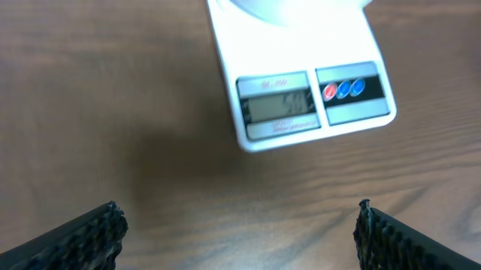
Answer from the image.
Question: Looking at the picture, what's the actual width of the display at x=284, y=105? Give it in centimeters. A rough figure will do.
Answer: 2 cm

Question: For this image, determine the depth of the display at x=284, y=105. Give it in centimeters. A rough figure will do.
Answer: 21 cm

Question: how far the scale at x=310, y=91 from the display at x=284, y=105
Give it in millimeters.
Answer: 28 mm

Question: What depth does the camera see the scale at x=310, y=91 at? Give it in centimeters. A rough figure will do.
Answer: 22 cm

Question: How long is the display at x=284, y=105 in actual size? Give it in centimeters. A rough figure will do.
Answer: 5 cm

